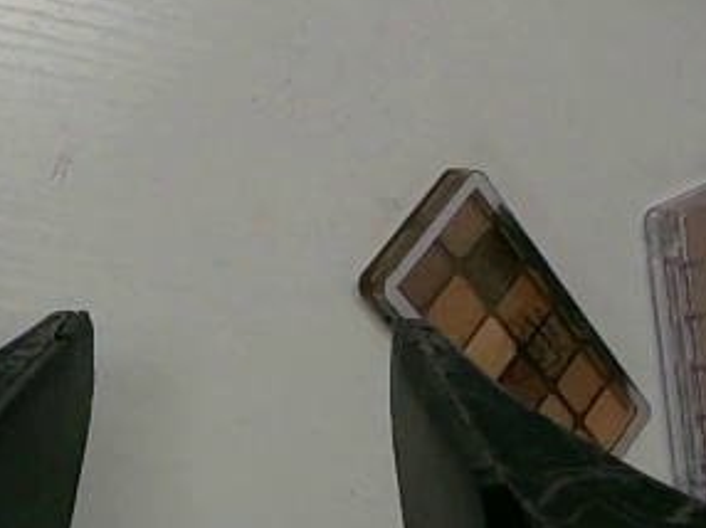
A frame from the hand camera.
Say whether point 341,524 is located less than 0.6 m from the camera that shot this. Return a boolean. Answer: true
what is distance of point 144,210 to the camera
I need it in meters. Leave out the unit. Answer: 0.252
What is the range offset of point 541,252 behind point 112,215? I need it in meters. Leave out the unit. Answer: 0.091
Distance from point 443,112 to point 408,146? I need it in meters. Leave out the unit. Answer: 0.017
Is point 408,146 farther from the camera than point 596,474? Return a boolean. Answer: true
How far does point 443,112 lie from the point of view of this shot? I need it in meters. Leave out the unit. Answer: 0.304
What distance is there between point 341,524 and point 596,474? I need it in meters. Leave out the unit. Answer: 0.227
